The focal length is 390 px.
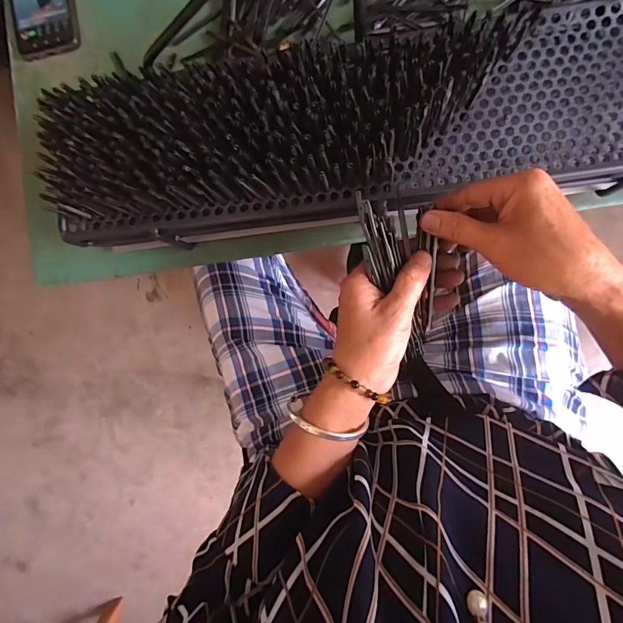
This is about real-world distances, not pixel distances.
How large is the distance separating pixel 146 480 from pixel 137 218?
103.0 cm

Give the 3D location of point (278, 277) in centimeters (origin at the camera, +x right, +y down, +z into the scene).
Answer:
(-4.5, -5.0, 55.4)

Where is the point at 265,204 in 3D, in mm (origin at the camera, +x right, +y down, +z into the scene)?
(-41, -98, 351)

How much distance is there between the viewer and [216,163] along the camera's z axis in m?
0.312

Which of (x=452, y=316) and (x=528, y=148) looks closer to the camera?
(x=528, y=148)

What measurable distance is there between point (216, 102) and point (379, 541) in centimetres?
33.5

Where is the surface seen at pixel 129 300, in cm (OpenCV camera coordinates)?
(-50.9, -3.7, 112.7)

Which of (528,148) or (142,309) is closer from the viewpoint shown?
(528,148)

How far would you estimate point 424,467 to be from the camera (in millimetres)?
284

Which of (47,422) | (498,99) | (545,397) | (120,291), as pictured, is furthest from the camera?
(47,422)

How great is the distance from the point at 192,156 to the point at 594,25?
35.4 centimetres

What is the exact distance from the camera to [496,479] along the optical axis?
277 millimetres

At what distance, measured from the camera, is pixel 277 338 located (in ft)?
1.686

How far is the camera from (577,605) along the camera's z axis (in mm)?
197

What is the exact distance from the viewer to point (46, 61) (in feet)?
1.493

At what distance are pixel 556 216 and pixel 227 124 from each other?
0.820 ft

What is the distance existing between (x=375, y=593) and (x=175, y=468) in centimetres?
106.9

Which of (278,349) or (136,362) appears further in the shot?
(136,362)

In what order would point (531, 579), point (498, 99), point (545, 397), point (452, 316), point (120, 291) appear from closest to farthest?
point (531, 579), point (498, 99), point (545, 397), point (452, 316), point (120, 291)

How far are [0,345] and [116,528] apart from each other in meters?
0.653

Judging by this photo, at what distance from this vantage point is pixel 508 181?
0.829ft

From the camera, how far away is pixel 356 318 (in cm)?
29.2

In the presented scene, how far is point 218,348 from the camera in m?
0.534
